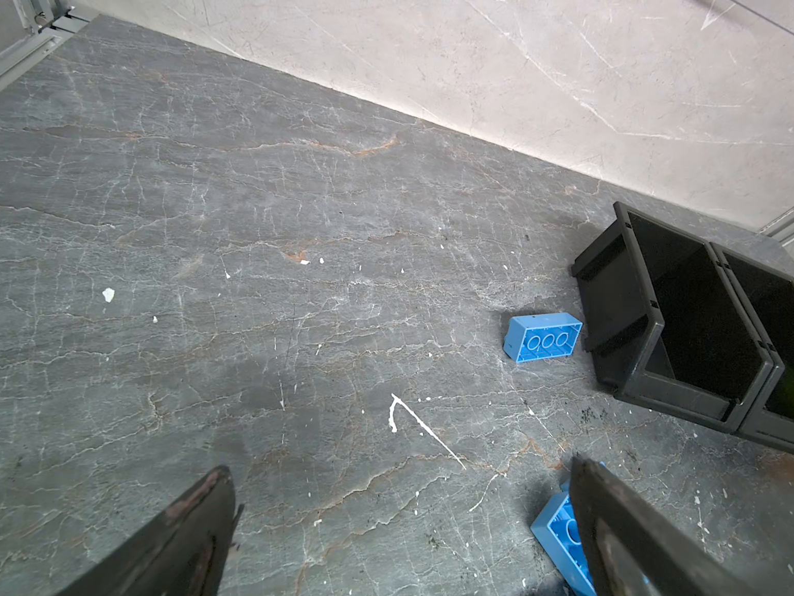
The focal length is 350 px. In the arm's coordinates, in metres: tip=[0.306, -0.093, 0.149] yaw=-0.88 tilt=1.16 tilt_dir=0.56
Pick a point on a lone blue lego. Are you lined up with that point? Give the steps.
Lone blue lego: at (543, 338)
Going straight down, the gripper lands at: (334, 545)
Offset right in the image ≈ 0.155 m
Offset up in the image ≈ 0.137 m
Image right, in the arm's axes = (cos(yaw), sin(yaw)) = (cos(-0.88), sin(-0.88)) = (0.637, -0.771)
Image up, in the arm's axes = (-sin(yaw), cos(yaw)) = (0.771, 0.637)
Move = offset right * image right + offset up * image up = 0.155 * (0.637, -0.771) + 0.137 * (0.771, 0.637) = (0.204, -0.032) m
Goal = tip + move = (0.306, -0.093) + (0.204, -0.032) = (0.510, -0.125) m
Distance to move = sqrt(0.204^2 + (-0.032)^2) = 0.206 m
Lined up (within 0.02 m)? 0.206 >= 0.02, so no
